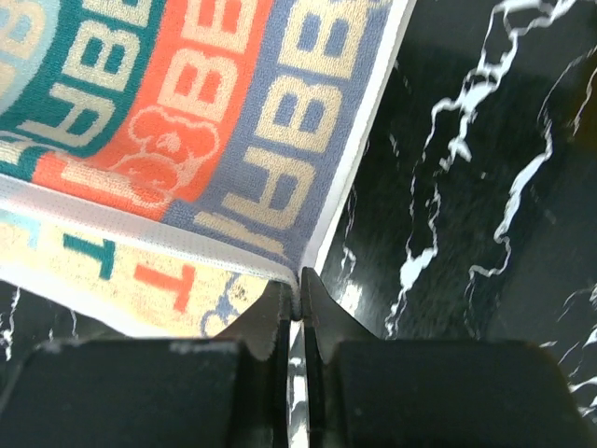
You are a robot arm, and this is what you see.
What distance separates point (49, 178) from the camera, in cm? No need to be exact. 15
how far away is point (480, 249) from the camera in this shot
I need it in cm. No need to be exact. 20
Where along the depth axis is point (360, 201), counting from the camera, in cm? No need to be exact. 21
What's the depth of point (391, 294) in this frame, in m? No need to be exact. 0.22
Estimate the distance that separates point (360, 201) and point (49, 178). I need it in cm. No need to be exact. 15
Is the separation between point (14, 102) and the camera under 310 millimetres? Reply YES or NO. YES
